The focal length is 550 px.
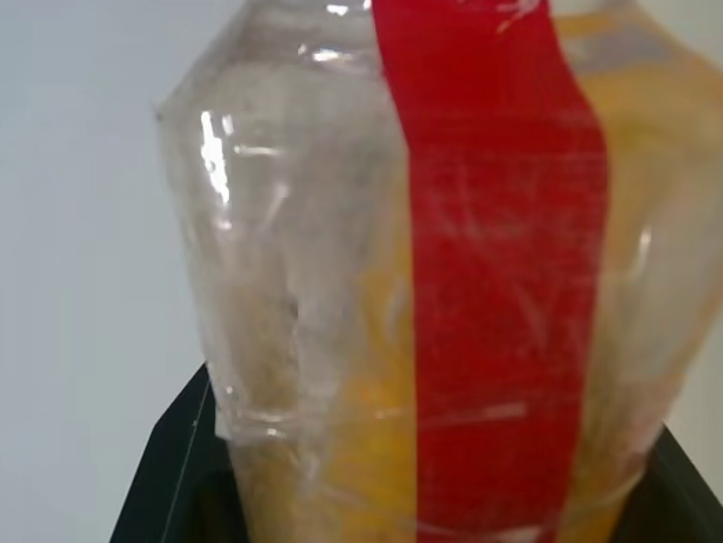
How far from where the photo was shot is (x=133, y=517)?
0.198 feet

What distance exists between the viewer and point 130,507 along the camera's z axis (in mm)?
61

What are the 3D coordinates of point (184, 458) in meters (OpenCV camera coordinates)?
(-0.021, 0.023, 0.065)

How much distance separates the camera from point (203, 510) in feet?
0.204

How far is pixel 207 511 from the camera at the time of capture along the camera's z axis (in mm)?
63

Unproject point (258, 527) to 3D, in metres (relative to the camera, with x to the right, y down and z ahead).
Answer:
(-0.013, 0.033, 0.070)

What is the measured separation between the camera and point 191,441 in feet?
0.220

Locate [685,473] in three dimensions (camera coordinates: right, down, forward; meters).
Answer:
(0.041, 0.026, 0.071)

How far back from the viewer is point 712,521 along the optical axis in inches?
2.57

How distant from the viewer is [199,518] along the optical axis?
0.202 ft

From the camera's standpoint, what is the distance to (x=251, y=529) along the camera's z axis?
70 millimetres

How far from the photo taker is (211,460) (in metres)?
0.064
